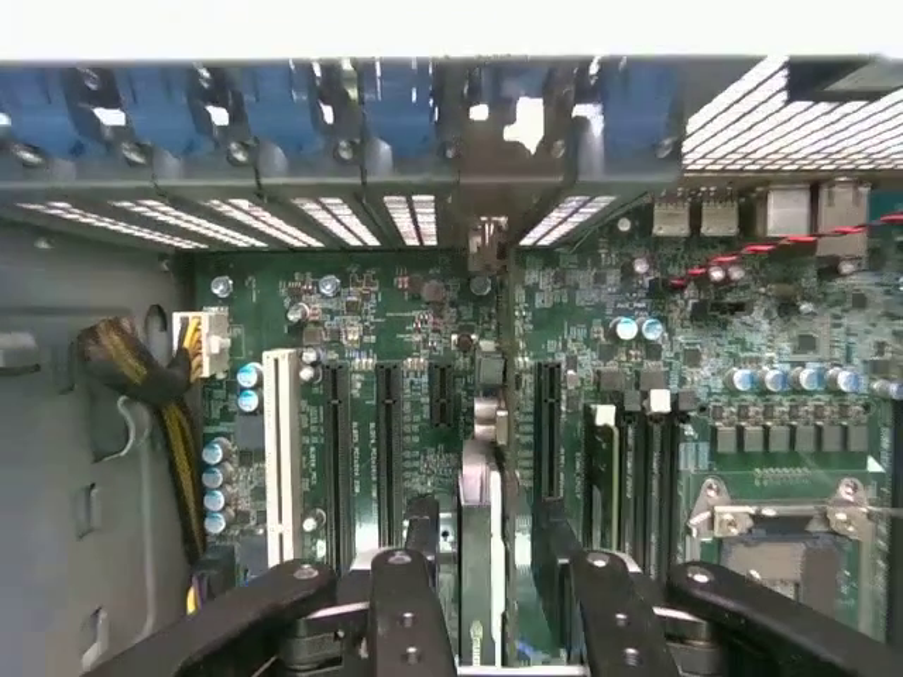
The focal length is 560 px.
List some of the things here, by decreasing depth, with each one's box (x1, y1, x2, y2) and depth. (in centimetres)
1. green motherboard: [196, 205, 903, 663], 20.9 cm
2. black cable bundle: [76, 317, 206, 567], 15.0 cm

